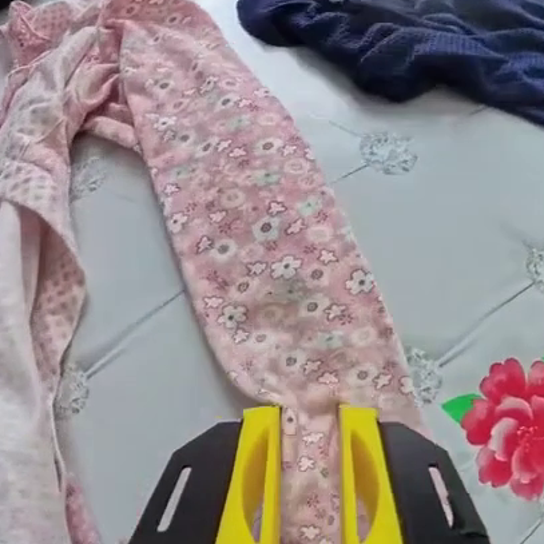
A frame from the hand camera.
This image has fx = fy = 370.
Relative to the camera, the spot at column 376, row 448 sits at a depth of 86 mm.
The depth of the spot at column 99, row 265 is 214 mm.
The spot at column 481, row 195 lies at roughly 218 mm from the camera.
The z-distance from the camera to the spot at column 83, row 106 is 246 mm.
